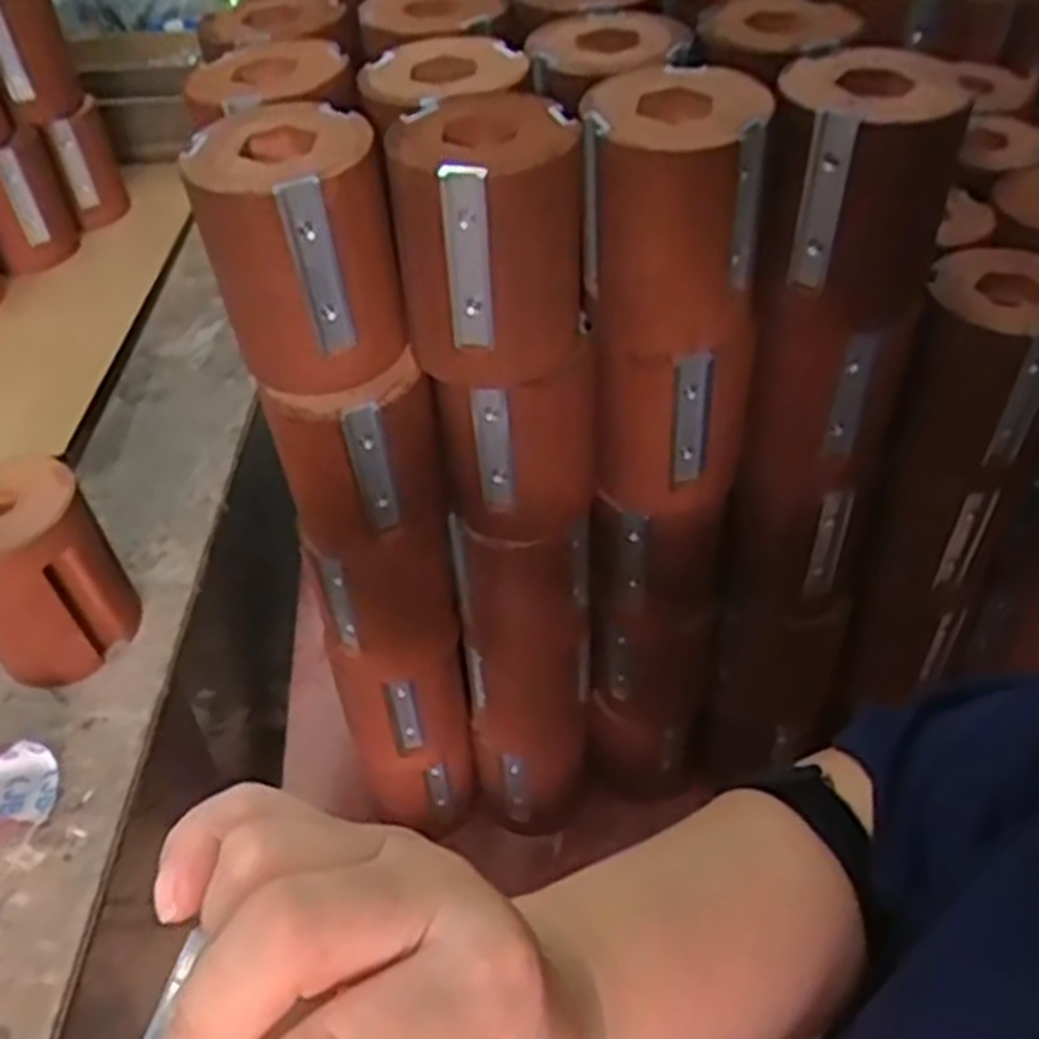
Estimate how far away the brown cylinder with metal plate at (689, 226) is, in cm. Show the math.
Edge pixels: (677, 66), (677, 351)
True size ≈ 12.8 cm
Size in the image = 351 - 66 = 285 px
Focal length ≈ 990 px
Distance from the camera = focal length * true size / size in the image = 990 * 12.8 / 285 = 44.5 cm
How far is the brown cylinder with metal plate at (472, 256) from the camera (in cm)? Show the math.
Edge pixels: (483, 94), (483, 384)
True size ≈ 12.7 cm
Size in the image = 384 - 94 = 290 px
Distance from the camera = focal length * true size / size in the image = 990 * 12.7 / 290 = 43.4 cm
